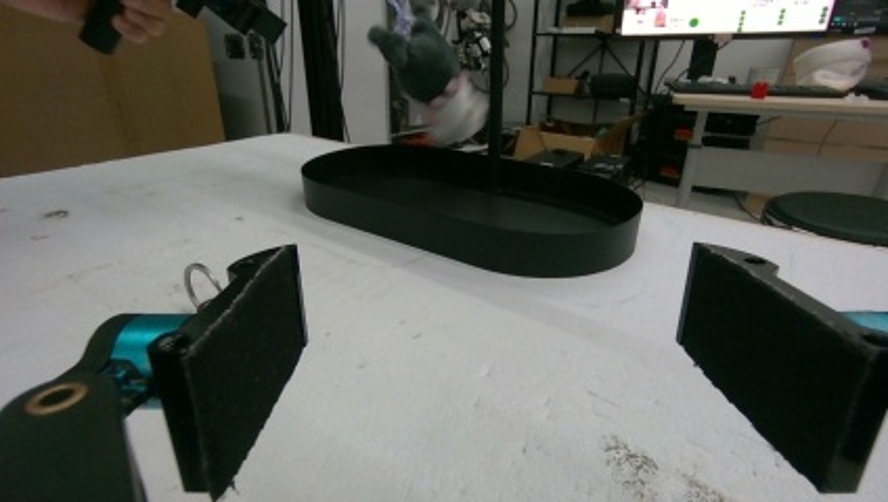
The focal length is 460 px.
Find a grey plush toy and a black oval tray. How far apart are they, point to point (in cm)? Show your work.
Grey plush toy: at (415, 47), depth ≈ 41.0 cm
Black oval tray: at (386, 185), depth ≈ 44.9 cm
Difference in the image plane ≈ 12.4 cm
Depth difference = 44.9 - 41.0 = 3.9 cm
Straight-line distance = √(difference in the image plane² + depth difference²) = √(12.4² + 3.9²) = 13.0 cm
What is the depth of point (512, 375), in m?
0.196
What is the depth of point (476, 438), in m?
0.165
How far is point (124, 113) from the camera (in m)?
1.716
